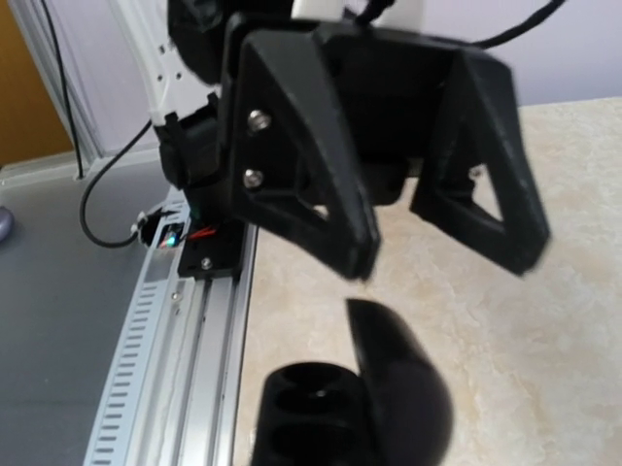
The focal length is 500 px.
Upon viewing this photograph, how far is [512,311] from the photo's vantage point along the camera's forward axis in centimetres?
41.5

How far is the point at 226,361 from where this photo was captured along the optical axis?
1.413ft

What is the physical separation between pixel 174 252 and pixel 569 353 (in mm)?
416

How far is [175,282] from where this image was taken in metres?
0.516

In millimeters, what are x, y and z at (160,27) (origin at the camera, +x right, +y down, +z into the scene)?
(-133, -189, 425)

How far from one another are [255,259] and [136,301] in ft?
0.436

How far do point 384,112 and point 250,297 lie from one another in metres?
0.337

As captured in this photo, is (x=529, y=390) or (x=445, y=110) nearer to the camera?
(x=445, y=110)

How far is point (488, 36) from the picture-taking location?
65.6 centimetres

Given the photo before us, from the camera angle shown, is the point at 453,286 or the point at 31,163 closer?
the point at 453,286

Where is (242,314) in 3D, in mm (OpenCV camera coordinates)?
(-61, 77, 468)

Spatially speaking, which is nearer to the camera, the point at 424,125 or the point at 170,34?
the point at 424,125

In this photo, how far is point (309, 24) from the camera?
0.557 feet

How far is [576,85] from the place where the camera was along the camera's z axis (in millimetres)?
700

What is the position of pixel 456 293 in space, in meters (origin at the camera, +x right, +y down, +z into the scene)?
(0.137, 0.055, 0.441)

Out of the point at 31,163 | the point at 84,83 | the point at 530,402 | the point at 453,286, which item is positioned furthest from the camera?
the point at 31,163

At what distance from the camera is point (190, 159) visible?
468mm

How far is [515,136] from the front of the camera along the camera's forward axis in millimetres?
145

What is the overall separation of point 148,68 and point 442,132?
0.341 metres

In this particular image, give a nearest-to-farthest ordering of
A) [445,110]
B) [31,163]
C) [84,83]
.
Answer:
1. [445,110]
2. [84,83]
3. [31,163]

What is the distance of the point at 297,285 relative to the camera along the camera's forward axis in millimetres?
483

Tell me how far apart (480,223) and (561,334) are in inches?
11.53

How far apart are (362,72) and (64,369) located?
16.79 inches
